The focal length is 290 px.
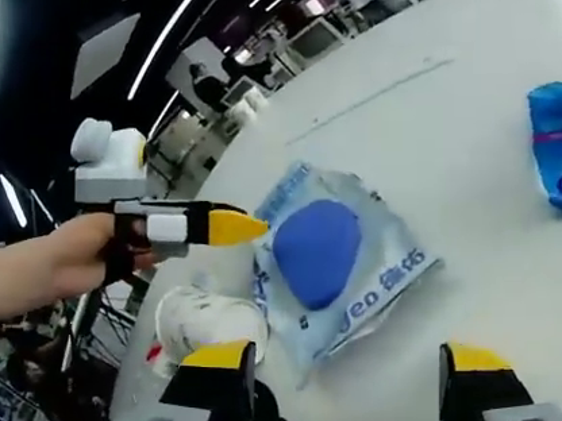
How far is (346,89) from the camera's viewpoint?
0.456 metres

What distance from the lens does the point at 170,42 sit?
467.7 centimetres

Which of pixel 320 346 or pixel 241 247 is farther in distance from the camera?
pixel 241 247

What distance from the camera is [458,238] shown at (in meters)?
0.139

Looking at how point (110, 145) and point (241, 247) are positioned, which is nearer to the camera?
point (110, 145)

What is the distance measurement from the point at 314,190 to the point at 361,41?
25.50 inches

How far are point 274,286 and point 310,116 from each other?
1.160 ft

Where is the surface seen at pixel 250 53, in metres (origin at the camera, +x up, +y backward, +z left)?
(2.006, -3.277, 0.483)

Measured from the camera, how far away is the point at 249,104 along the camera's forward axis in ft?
3.334

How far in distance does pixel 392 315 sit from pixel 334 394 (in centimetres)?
5.9

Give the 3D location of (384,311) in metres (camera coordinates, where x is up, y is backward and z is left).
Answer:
(-0.052, -0.132, -0.051)

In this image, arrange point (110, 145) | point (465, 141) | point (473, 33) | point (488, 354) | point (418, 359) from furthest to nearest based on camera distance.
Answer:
point (473, 33) → point (110, 145) → point (465, 141) → point (418, 359) → point (488, 354)

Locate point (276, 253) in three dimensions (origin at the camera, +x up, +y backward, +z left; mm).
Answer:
(-38, -256, 5)

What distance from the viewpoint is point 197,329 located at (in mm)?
189

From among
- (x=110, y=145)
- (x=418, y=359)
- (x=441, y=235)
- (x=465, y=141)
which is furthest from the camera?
(x=110, y=145)

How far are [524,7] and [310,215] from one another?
449 millimetres

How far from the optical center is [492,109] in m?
0.173

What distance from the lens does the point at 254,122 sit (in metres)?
0.914

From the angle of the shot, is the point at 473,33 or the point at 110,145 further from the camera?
the point at 473,33

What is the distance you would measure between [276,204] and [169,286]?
0.343 metres

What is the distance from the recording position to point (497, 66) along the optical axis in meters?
0.198

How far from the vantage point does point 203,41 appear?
4.825 meters

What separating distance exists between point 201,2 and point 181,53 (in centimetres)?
108.1
